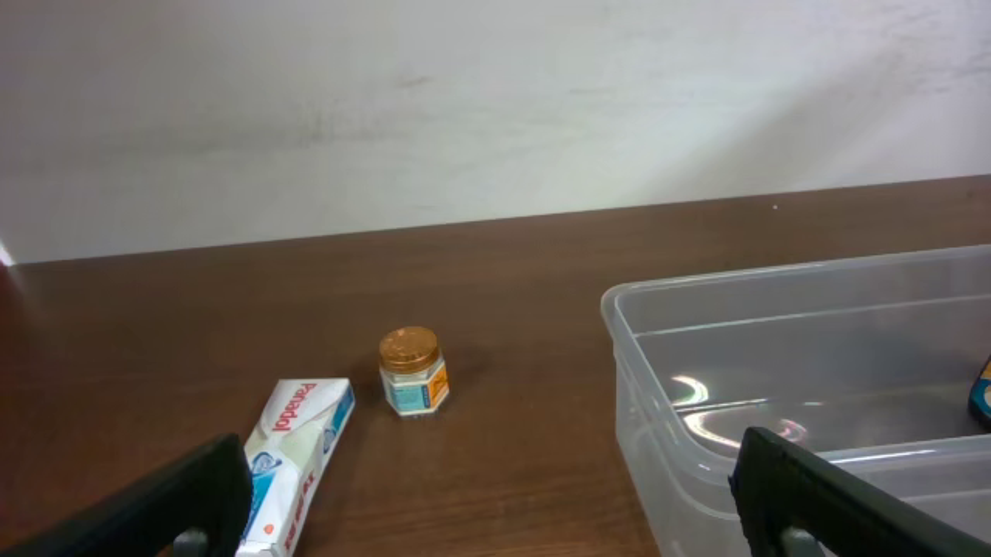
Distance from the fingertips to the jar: 23.3 cm.
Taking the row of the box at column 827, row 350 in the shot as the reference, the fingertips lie below it.
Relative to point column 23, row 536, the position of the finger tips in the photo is higher.
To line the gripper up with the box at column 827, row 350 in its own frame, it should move 20.5 cm right and 10.3 cm down.
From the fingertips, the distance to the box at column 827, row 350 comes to 29.6 cm.
